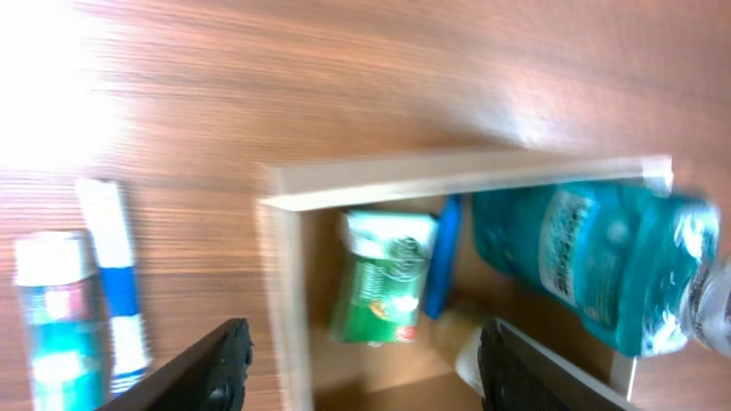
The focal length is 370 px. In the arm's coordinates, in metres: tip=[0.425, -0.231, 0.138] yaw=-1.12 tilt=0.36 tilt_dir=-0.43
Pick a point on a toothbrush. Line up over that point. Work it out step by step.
Toothbrush: pixel (99, 193)
Going straight down, the gripper lands at: (301, 208)
Error right in the image ≈ -0.108 m
Error up in the image ≈ 0.015 m
Image right, in the arm's axes = (cos(yaw), sin(yaw)) = (cos(-1.12), sin(-1.12)) = (0.436, -0.900)
Image up, in the arm's axes = (-sin(yaw), cos(yaw)) = (0.900, 0.436)
Move = error right × image right + error up × image up = -0.108 × (0.436, -0.900) + 0.015 × (0.900, 0.436) = (-0.034, 0.104) m
Target = tip + move = (0.425, -0.231) + (-0.034, 0.104) = (0.391, -0.127) m
Length of the move = √((-0.034)² + 0.104²) = 0.109 m
Already lined up (within 0.02 m)? 0.109 ≥ 0.02, so no
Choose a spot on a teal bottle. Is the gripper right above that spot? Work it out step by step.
Teal bottle: pixel (608, 243)
Going straight down, the gripper lands at: (301, 208)
Error right in the image ≈ 0.119 m
Error up in the image ≈ 0.003 m
Image right, in the arm's axes = (cos(yaw), sin(yaw)) = (cos(-1.12), sin(-1.12)) = (0.436, -0.900)
Image up, in the arm's axes = (-sin(yaw), cos(yaw)) = (0.900, 0.436)
Move = error right × image right + error up × image up = 0.119 × (0.436, -0.900) + 0.003 × (0.900, 0.436) = (0.055, -0.106) m
Target = tip + move = (0.425, -0.231) + (0.055, -0.106) = (0.480, -0.337) m
Length of the move = √(0.055² + (-0.106)²) = 0.119 m
Lined up (within 0.02 m)? 0.119 ≥ 0.02, so no
